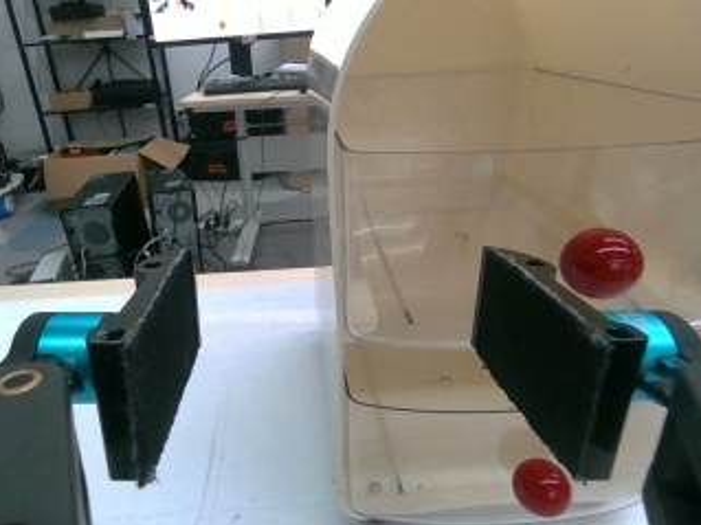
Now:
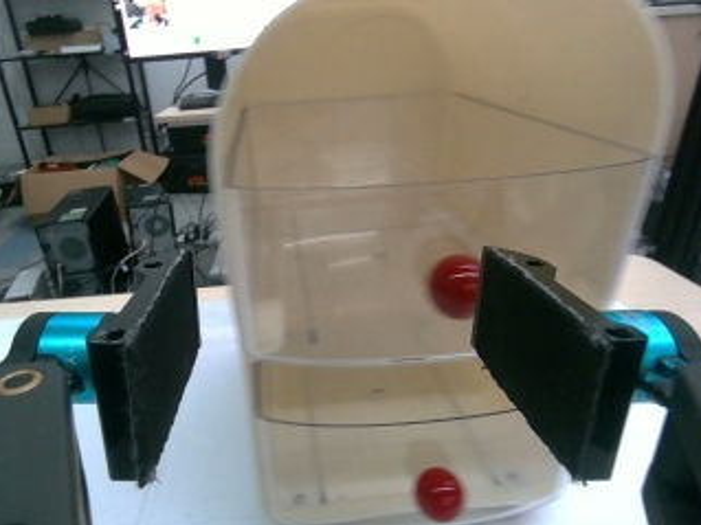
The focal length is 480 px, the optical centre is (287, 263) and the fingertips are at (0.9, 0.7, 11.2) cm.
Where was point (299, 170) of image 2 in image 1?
[388, 145]
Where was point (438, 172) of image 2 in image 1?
[512, 153]
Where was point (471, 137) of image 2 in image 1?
[555, 114]
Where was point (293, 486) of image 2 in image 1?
[367, 474]
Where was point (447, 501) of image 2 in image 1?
[552, 495]
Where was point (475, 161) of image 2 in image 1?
[559, 140]
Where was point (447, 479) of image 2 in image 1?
[550, 472]
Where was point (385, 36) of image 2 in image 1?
[466, 5]
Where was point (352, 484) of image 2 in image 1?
[436, 473]
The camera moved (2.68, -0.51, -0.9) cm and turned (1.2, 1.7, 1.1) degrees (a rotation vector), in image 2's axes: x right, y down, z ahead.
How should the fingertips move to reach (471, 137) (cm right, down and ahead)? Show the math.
Same point in image 1: (555, 114)
Lens distortion: small
With the camera's turn undone = (555, 114) rotated by (-1.2, -1.7, -1.1) degrees = (532, 122)
Disparity in x = 532 - 471 = 61 px
Pixels from centre = 532 - 287 = 245 px
Depth = (focal length * move right - pixels from centre * move ahead) / disparity = (480 * 2.68 - 245 * (-0.9)) / 61 = (1286.4 - (-220.5)) / 61 = 1506.9 / 61 = 24.7 cm
Right of the camera = (x - centre x) * depth / focal length = (471 - 287) * 24.7 / 480 = 9.5 cm
Down from the camera = (y - centre y) * depth / focal length = (137 - 263) * 24.7 / 480 = -6.5 cm
Offset = (right, down, depth) - fingertips = (9.5, -6.5, 24.7) - (0.9, 0.7, 11.2) = (8.6, -7.2, 13.5) cm
Between the fingers? no
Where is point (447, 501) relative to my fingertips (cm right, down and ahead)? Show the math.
Same point in image 1: (552, 495)
Lens distortion: small
With the camera's turn undone = (552, 495) rotated by (-1.2, -1.7, -1.1) degrees = (541, 499)
Disparity in x = 541 - 447 = 94 px
Pixels from centre = 541 - 287 = 254 px
Depth = (focal length * move right - pixels from centre * move ahead) / disparity = (480 * 2.68 - 254 * (-0.9)) / 94 = (1286.4 - (-228.6)) / 94 = 1515 / 94 = 16.1 cm
Right of the camera: about 5.5 cm
Down from the camera: about 8.1 cm
Offset = (right, down, depth) - fingertips = (5.5, 8.1, 16.1) - (0.9, 0.7, 11.2) = (4.6, 7.4, 4.9) cm
Between the fingers? no
